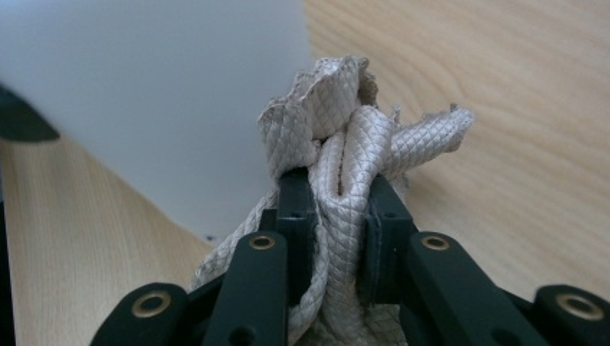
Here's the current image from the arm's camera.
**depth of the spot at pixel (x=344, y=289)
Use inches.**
Looks like 3.3 inches.

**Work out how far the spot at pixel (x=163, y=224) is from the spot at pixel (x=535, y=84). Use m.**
0.211 metres

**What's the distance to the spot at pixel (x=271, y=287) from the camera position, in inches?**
Looks like 2.2 inches.

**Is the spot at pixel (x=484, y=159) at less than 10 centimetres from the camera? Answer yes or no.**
no

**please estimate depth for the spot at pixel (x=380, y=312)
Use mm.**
86 millimetres from the camera.

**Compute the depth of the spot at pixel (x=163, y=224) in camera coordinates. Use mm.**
Its depth is about 163 millimetres.

